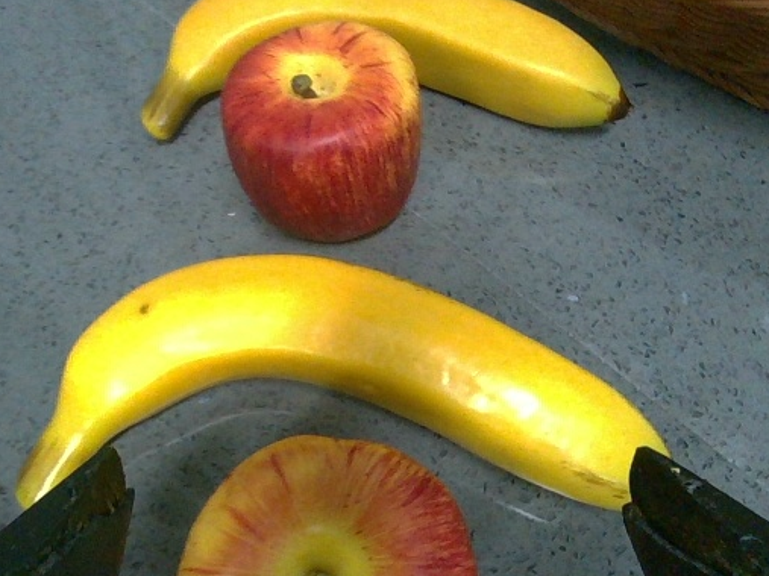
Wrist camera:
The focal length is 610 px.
[INFO] wrist image vertical delta from the gripper's centerline to the apple @ 326,572: 3.7 cm down
[INFO] lateral correction for the banana basket @ 716,17: right
[INFO] the banana basket @ 716,17 depth estimate: 22.5 cm
[INFO] the apple @ 326,572 depth value: 12.6 cm
[INFO] Camera frame vertical offset sign from the tool axis for the banana basket @ 716,17: up
